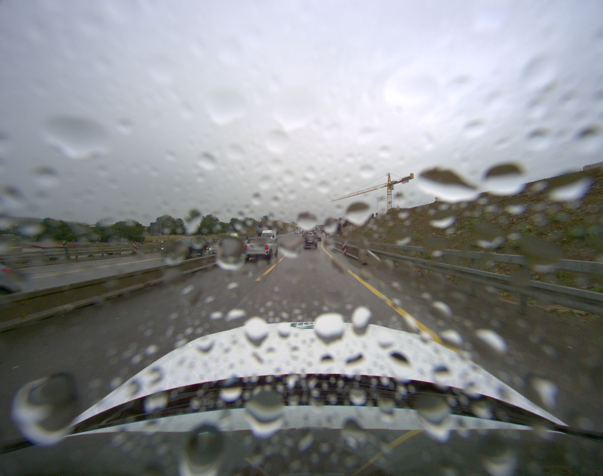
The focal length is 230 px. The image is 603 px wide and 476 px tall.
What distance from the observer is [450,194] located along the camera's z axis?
29109 mm

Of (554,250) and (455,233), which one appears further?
(455,233)

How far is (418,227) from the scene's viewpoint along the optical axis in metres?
21.3

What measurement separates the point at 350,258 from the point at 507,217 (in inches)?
369

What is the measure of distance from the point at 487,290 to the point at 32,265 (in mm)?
11715

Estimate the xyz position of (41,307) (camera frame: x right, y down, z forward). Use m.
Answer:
(-5.14, 1.35, 4.38)

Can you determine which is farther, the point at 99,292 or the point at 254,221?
the point at 254,221

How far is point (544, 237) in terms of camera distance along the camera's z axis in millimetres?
9273

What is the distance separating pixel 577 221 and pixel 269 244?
1426 centimetres

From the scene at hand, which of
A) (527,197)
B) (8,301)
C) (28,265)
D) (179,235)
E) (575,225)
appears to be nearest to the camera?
(8,301)

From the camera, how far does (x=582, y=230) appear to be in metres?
8.18

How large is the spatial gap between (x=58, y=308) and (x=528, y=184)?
2326 cm

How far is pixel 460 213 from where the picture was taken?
1808cm

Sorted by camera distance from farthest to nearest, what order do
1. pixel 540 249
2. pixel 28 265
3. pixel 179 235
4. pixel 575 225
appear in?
pixel 179 235 > pixel 575 225 > pixel 540 249 > pixel 28 265

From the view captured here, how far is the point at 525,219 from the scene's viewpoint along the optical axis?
462 inches

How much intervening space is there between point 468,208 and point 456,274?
50.2ft

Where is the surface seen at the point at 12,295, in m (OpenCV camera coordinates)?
(-5.95, 1.17, 4.57)

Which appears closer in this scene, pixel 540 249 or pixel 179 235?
pixel 540 249

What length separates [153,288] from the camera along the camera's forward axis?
24.2 feet

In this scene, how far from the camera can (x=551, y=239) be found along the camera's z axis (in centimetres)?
899

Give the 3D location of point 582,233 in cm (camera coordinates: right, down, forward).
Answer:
(994, -10, 809)

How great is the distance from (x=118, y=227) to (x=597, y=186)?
108 feet

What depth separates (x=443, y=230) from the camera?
17.1 m
